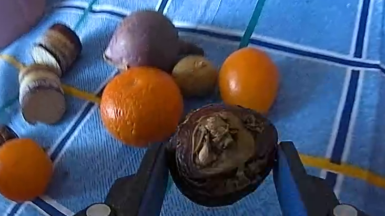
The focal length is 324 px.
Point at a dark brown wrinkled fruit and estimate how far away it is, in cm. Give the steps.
Position in the image: (224, 160)
Edges: (173, 148), (273, 164)
Size in the image = √((273 - 173)² + (164 - 148)²) = 101 px
Real size ≈ 3.6 cm
Distance = focal length · real size / size in the image = 324 · 3.6 / 101 = 11.5 cm
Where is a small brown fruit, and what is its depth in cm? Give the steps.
Position in the image: (195, 75)
Edges: (194, 55), (194, 96)
Size in the image = 96 - 55 = 41 px
Real size ≈ 2.4 cm
Distance = focal length · real size / size in the image = 324 · 2.4 / 41 = 19.0 cm
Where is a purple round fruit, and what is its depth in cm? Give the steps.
Position in the image: (144, 41)
Edges: (119, 24), (172, 70)
Size in the image = √((172 - 119)² + (70 - 24)²) = 70 px
Real size ≈ 4.4 cm
Distance = focal length · real size / size in the image = 324 · 4.4 / 70 = 20.4 cm
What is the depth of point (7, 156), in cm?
14.6
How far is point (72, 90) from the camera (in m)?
0.22
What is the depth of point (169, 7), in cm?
25.7
